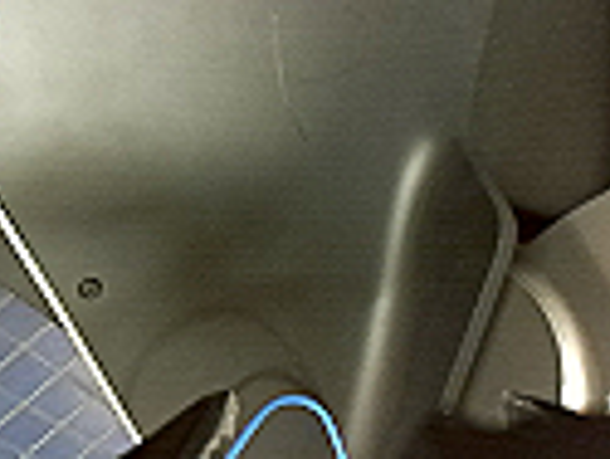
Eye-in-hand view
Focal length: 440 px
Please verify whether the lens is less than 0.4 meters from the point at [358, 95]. yes
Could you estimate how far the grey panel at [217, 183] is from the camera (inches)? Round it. Its depth is about 8 inches.
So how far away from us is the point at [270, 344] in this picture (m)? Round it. Roughly 0.22 meters from the viewpoint.
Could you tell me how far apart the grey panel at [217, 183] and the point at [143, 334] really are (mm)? Around 74 millimeters.
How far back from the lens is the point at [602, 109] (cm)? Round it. The point at [602, 109] sits about 33 centimeters away.
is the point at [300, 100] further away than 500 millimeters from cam no
